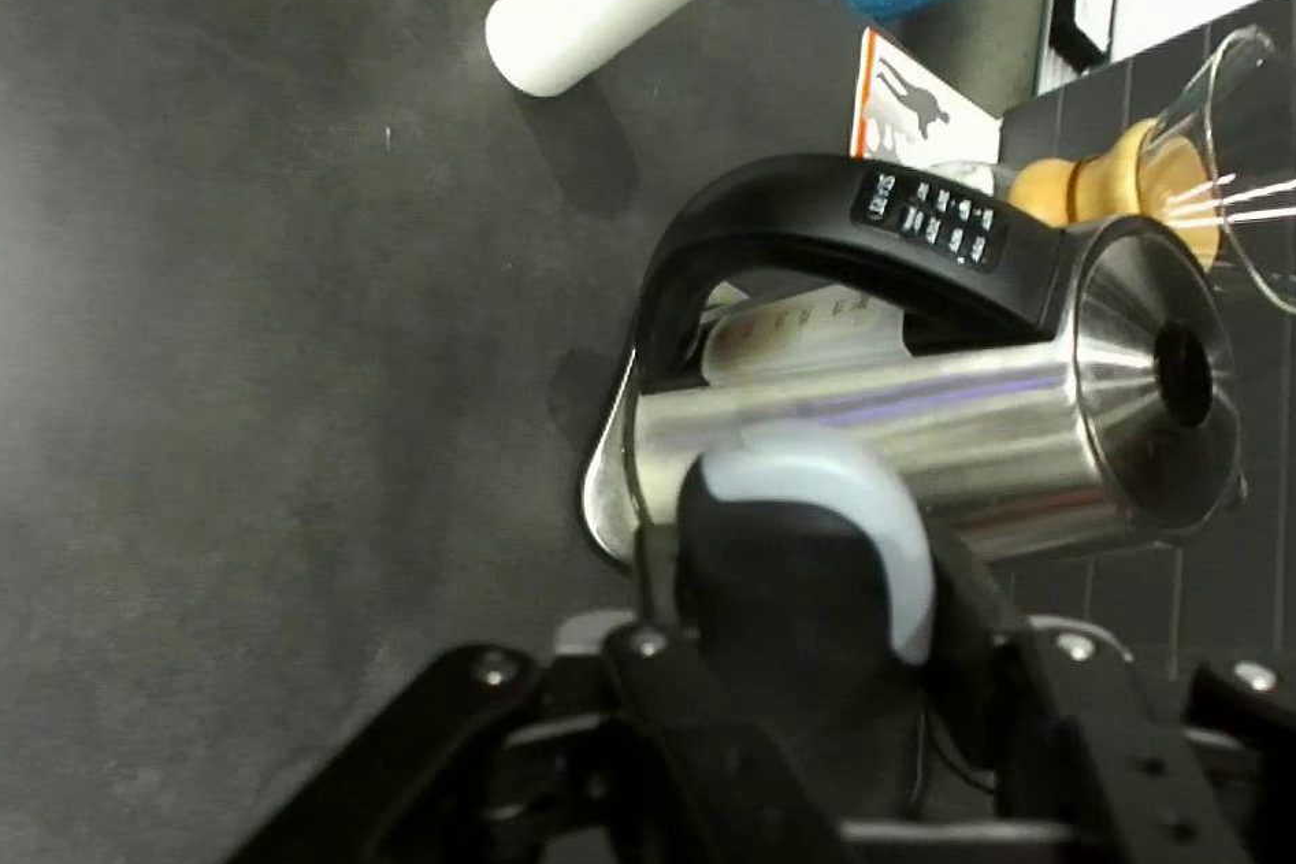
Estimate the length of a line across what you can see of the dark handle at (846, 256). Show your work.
True span ≈ 15.0 cm
Opposite edges: (644, 283), (1053, 230)
Span in the image = sqrt((1053 - 644)^2 + (283 - 230)^2) = 412 px
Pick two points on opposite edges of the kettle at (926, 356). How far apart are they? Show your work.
True span ≈ 24.2 cm
Opposite edges: (625, 359), (1231, 354)
Span in the image = sqrt((1231 - 625)^2 + (359 - 354)^2) = 606 px
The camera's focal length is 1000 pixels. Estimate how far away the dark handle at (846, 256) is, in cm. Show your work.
Distance from the camera = focal length * true span / span in the image = 1000 * 15.0 / 412 = 36.4 cm
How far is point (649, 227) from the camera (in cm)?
53.2
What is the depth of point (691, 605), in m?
0.159
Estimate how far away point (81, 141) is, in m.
0.375
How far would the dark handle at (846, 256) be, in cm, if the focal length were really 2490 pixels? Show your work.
Distance from the camera = focal length * true span / span in the image = 2490 * 15.0 / 412 = 90.7 cm
